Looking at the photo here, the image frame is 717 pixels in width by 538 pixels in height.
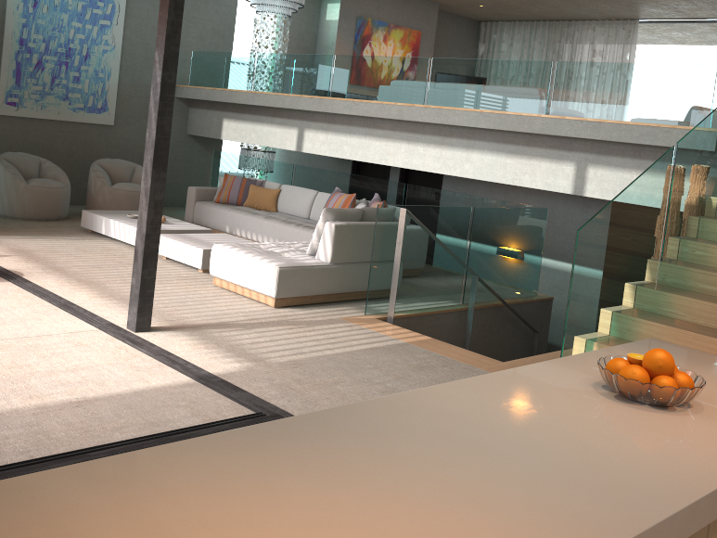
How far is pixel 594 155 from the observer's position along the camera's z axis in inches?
318

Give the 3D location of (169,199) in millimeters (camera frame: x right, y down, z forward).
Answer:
(-3055, -1118, 13239)

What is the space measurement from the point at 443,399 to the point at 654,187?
4.35m

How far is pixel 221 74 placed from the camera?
12.3 m

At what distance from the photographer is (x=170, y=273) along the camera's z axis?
26.5 ft

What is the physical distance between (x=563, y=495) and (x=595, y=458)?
27cm

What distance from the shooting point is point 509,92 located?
8639 mm

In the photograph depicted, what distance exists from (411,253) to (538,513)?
589cm

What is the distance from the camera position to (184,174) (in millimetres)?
13332

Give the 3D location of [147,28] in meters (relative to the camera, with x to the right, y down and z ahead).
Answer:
(-3.25, -3.68, 12.30)

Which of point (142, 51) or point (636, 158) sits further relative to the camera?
point (142, 51)

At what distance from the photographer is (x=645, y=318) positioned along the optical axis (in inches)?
230

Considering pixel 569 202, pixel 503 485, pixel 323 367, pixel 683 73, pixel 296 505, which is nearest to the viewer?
pixel 296 505

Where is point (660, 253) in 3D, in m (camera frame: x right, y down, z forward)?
(2.51, -0.13, 6.79)

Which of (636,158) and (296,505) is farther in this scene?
(636,158)

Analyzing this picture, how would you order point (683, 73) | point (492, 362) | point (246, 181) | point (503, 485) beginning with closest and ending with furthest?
point (503, 485)
point (492, 362)
point (683, 73)
point (246, 181)

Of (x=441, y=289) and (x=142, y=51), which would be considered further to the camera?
(x=142, y=51)

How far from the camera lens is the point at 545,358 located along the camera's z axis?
651 cm

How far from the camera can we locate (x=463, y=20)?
57.0 ft

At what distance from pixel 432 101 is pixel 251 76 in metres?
3.53

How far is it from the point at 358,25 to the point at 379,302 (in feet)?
28.3

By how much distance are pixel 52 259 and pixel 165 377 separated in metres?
3.57

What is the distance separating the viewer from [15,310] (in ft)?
20.3
